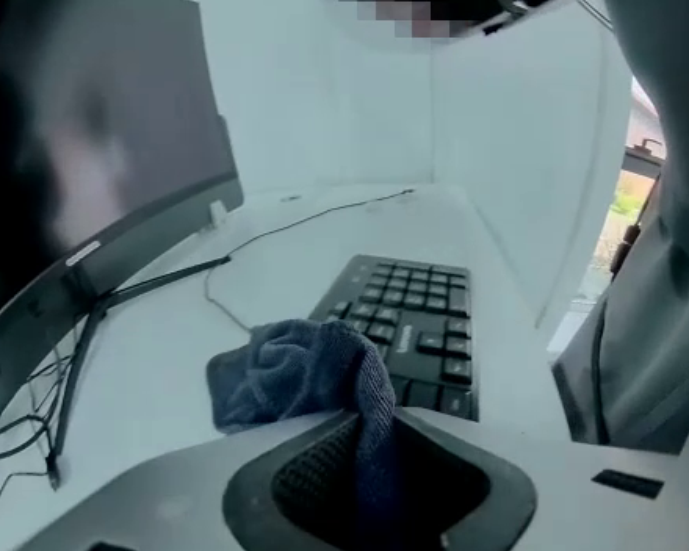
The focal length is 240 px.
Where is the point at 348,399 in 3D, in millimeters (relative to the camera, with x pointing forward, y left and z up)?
(105, -1, -60)

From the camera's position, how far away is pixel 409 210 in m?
0.46

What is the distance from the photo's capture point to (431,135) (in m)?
0.59

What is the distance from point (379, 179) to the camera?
0.69 metres

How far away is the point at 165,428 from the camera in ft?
0.46

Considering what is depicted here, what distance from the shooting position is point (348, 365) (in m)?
0.11

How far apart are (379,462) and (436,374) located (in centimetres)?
7.2

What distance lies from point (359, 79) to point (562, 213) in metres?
0.72

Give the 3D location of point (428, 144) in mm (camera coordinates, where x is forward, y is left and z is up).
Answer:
(603, -229, 375)

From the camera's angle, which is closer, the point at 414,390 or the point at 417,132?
the point at 414,390

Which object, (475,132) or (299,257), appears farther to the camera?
(475,132)

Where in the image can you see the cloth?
(284, 370)

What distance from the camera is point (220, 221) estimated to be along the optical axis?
529 mm

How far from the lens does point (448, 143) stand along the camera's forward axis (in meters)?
0.58

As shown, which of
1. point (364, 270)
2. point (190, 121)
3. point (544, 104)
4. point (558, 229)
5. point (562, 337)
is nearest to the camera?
point (364, 270)

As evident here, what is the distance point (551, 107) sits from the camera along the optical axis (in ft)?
1.39

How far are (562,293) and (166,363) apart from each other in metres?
1.06

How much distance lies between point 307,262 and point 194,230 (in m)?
0.33
